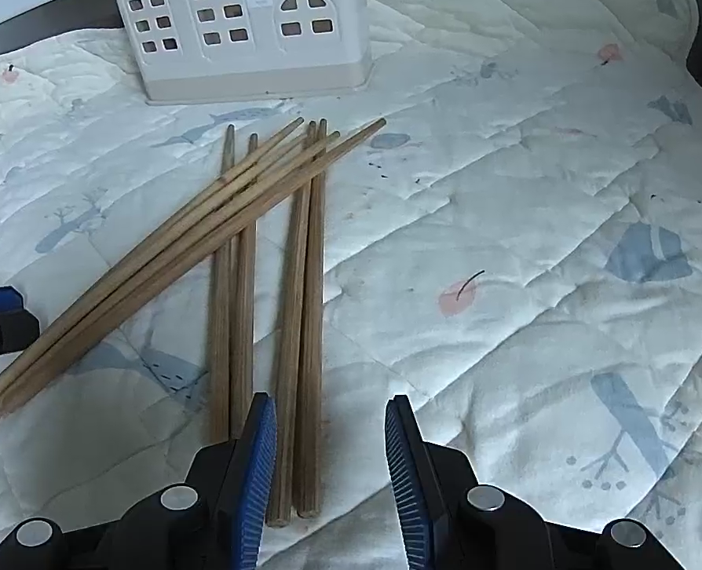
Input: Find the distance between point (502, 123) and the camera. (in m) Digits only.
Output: 0.281
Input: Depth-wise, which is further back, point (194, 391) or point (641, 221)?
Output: point (641, 221)
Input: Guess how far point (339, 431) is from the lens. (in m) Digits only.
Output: 0.152
